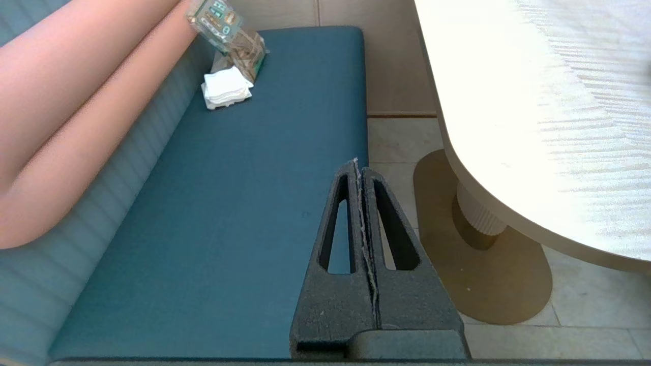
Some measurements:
The spot at pixel (416, 158) lies at roughly 54.6 inches from the camera.
Taking depth into account, the spot at pixel (416, 158) and the spot at pixel (535, 118) are 39.8 inches apart.
The spot at pixel (232, 209) appears at a camera distance of 27.9 inches.
The range from the camera to the spot at pixel (497, 107) is 15.8 inches.
The nearer to the camera, of the spot at pixel (508, 111) and the spot at pixel (447, 219), is the spot at pixel (508, 111).
The camera's distance to the spot at pixel (535, 118) comes out to 15.1 inches.
From the spot at pixel (180, 249) to the spot at pixel (447, 219) it is 34.2 inches.
